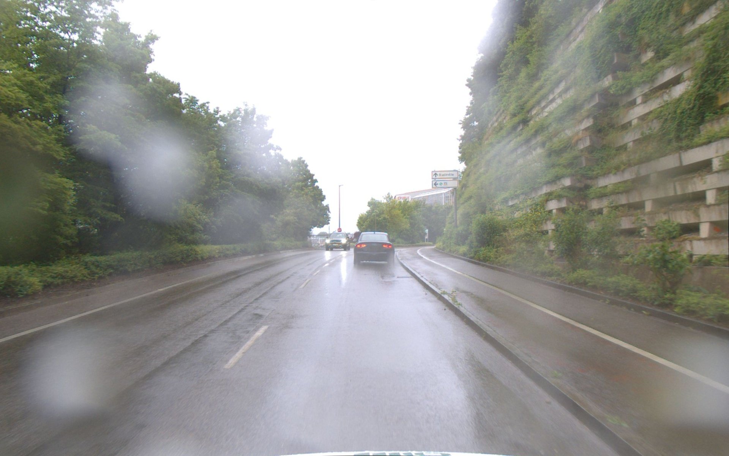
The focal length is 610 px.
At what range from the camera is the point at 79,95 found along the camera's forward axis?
16.9 metres

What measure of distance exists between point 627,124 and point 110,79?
49.2 feet

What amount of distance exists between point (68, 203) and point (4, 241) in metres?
1.49

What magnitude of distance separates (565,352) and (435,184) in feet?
90.1

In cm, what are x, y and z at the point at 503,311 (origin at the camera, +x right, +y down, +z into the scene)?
(226, 142, 1045)

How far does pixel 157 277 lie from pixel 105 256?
1.79m

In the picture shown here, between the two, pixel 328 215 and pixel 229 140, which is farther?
pixel 328 215

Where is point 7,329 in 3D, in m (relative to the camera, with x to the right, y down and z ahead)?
(-5.33, 1.47, 9.00)

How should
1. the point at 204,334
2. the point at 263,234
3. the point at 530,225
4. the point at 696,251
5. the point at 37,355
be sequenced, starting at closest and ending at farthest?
the point at 37,355
the point at 204,334
the point at 696,251
the point at 530,225
the point at 263,234

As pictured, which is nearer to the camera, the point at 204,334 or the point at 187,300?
the point at 204,334

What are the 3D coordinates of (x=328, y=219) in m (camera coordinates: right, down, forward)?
(-4.47, -0.50, 65.28)

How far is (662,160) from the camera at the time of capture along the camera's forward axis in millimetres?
13702

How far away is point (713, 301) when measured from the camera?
844 centimetres

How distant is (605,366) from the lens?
634cm

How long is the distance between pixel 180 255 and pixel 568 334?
1584 centimetres

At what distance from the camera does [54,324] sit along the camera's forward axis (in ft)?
31.4

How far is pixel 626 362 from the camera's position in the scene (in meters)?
6.50

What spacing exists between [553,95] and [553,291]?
43.6ft

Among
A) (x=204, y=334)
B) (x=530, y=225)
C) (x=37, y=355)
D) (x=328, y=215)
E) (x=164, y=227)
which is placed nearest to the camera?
(x=37, y=355)

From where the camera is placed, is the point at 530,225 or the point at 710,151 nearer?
the point at 710,151

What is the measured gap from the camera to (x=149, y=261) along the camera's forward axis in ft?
60.6

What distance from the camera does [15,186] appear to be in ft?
43.4

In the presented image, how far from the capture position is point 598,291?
1202cm
